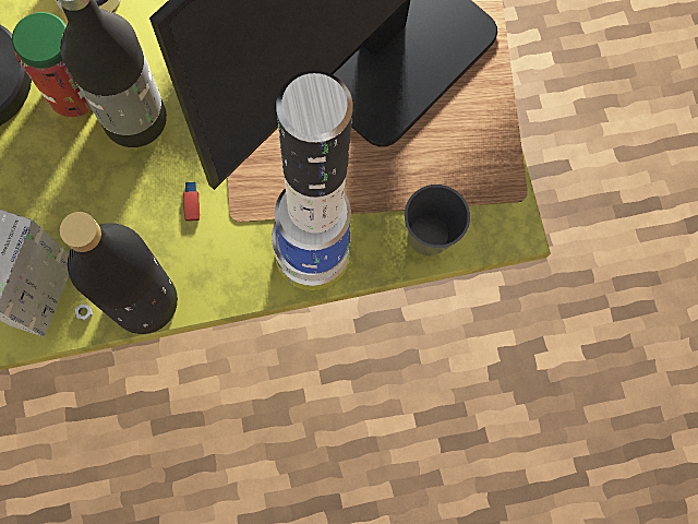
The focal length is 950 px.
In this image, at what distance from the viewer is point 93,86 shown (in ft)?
3.103

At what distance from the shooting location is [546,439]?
1905mm

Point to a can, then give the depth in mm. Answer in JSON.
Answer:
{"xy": [314, 132], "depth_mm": 647}

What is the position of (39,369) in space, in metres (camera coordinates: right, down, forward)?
(-0.620, 0.215, 1.905)

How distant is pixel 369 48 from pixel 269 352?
0.928m

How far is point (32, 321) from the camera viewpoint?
3.287 ft

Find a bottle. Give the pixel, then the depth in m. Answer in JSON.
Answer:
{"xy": [118, 273], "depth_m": 0.855}

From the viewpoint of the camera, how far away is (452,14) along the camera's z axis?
1151mm

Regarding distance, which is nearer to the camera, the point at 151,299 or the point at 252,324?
the point at 151,299

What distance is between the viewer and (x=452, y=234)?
107.9 centimetres

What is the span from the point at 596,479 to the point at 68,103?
1301 millimetres

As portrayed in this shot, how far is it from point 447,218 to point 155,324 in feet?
1.140

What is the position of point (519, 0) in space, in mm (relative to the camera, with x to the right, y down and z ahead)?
(383, -586, 2130)

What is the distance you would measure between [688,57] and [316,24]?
4.867ft

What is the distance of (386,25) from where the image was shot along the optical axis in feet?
3.555

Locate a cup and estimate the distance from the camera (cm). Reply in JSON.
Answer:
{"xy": [435, 218], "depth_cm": 109.9}

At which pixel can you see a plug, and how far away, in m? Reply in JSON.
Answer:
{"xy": [191, 202], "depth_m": 1.090}

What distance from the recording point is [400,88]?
1.127 meters

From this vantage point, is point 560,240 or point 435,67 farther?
point 560,240

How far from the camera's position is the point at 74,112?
1.102 m

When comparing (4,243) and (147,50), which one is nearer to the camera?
(4,243)
